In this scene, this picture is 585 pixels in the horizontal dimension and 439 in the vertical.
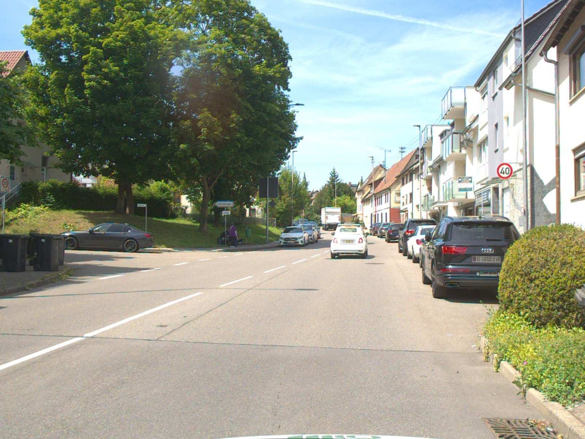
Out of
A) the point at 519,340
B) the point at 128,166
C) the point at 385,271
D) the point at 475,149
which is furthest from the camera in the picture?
the point at 128,166

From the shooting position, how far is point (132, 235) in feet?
105

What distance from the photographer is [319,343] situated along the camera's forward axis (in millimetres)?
7654

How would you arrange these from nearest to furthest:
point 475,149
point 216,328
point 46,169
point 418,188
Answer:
point 216,328 → point 475,149 → point 46,169 → point 418,188

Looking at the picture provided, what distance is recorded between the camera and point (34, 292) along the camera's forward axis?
13410 mm

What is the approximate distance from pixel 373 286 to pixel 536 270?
7998 millimetres

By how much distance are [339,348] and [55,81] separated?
31885 mm

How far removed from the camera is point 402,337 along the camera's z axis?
8098mm

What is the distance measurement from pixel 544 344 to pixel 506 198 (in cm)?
2199

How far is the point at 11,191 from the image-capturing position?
35322 mm

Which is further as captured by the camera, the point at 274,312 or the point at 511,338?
the point at 274,312

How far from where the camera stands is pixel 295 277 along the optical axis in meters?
17.2

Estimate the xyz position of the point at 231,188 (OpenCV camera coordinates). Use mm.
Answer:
(-5294, -2590, 51304)

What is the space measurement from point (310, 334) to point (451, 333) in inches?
78.6

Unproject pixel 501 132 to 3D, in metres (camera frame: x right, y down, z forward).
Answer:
(9.54, -3.79, 26.70)

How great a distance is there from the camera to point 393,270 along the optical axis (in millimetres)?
19761

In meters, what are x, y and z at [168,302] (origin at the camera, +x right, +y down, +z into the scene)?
(-2.41, 1.53, 11.52)

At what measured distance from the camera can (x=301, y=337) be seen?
8.03m

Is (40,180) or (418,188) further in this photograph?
(418,188)

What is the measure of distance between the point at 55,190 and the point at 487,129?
28.0m

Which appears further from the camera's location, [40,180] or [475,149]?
[40,180]

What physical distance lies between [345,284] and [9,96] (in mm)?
13942

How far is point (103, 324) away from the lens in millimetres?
9035
